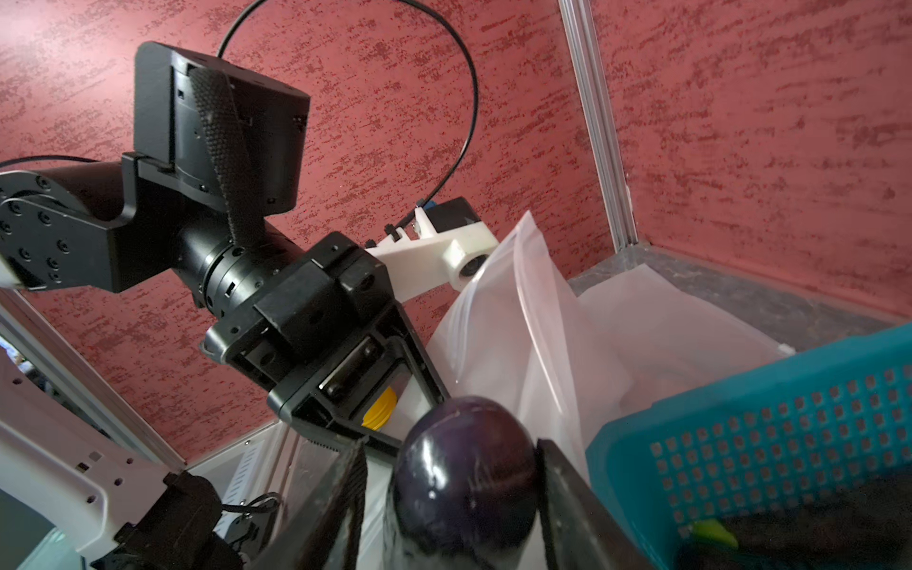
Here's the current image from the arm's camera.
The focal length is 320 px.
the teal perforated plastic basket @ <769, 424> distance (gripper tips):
25.0 centimetres
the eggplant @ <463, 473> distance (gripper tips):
2.3 centimetres
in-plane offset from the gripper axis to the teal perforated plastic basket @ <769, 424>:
right by 21.5 centimetres, down by 9.1 centimetres
